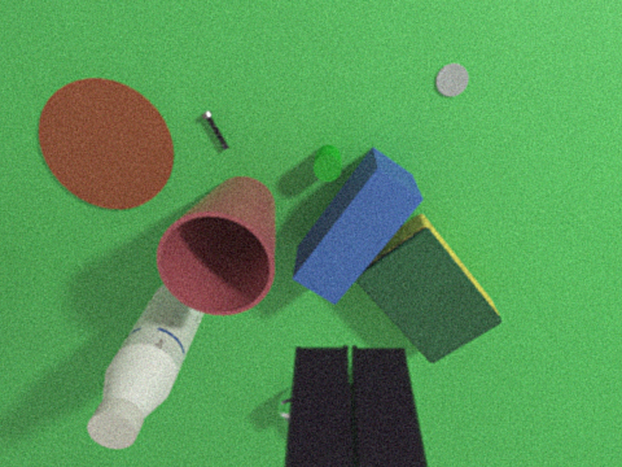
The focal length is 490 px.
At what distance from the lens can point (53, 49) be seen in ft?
1.135

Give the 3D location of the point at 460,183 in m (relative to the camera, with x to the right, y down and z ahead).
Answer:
(0.115, -0.039, 0.371)

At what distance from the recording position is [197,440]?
19.73 inches

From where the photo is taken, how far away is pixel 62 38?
34.2cm

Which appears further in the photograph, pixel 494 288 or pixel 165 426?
pixel 165 426

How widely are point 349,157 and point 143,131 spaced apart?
15.4 cm

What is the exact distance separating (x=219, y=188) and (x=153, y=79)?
0.302 ft

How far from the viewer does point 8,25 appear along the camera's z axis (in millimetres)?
341

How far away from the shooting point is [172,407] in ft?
1.587

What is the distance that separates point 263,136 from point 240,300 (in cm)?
12.4

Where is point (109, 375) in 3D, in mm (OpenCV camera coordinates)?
(-135, 95, 329)

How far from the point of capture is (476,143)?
0.358m

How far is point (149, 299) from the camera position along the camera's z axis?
430 mm

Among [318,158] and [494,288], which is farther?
[494,288]

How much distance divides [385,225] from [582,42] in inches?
7.17

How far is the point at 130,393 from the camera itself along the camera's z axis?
0.315m
